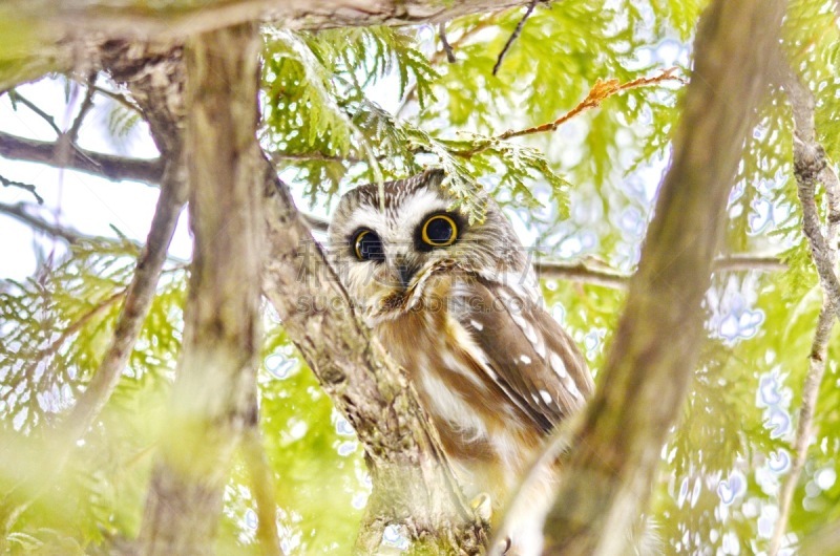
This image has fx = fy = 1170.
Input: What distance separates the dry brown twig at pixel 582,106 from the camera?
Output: It's roughly 46.8 cm from the lens.
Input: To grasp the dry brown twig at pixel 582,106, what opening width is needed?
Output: Somewhere near 0.4 cm.
